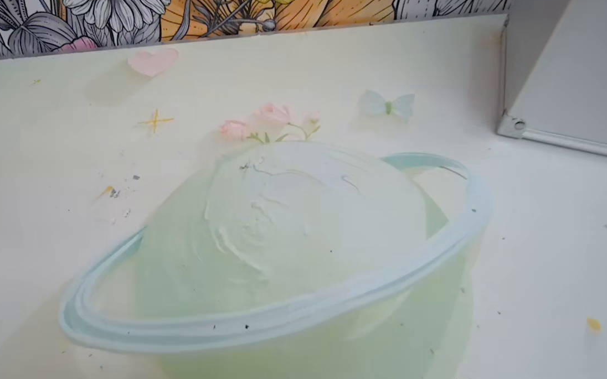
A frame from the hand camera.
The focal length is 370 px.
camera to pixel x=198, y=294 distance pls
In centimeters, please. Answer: 20.7 cm.
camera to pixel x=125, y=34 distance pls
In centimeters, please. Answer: 41.0 cm.
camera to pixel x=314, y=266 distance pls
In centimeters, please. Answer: 22.5 cm.
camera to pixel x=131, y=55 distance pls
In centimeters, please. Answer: 36.6 cm.
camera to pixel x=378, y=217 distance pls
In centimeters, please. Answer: 25.3 cm.
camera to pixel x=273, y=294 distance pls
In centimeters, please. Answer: 21.1 cm.
